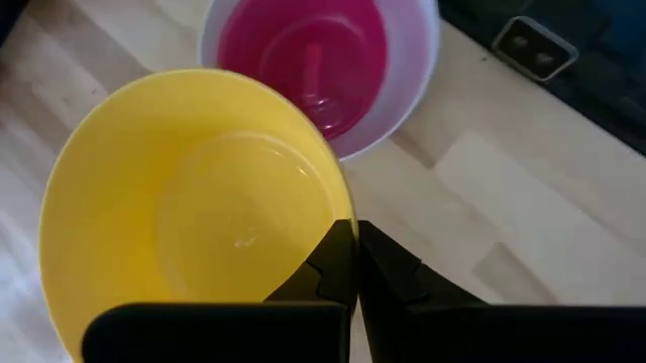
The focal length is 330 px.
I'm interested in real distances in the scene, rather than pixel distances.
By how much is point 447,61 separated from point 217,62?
0.17m

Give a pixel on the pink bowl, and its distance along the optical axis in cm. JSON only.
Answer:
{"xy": [303, 55], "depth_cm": 25.9}

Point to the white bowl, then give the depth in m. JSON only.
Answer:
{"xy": [409, 76], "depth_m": 0.201}

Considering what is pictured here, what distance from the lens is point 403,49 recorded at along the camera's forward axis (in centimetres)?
20.4

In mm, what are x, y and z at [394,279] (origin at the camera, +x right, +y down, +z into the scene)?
(14, 19, 67)

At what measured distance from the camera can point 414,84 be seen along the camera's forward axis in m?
0.20

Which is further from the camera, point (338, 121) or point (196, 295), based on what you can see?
point (338, 121)

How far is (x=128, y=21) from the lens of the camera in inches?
12.47

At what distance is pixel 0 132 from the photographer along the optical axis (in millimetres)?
352

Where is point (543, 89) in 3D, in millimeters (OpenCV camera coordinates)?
(156, -69, 232)

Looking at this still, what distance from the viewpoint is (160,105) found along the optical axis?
12.5 centimetres

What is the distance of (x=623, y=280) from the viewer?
0.717ft

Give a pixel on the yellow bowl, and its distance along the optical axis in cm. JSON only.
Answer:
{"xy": [192, 212], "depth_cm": 14.9}

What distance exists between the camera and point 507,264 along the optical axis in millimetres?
235

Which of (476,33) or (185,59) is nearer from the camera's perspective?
(476,33)

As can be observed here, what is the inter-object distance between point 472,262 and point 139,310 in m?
0.25

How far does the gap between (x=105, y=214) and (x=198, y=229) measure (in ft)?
0.12

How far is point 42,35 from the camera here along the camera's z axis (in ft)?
1.12

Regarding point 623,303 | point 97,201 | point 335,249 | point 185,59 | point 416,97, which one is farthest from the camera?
point 185,59

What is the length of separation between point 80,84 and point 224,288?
312 millimetres
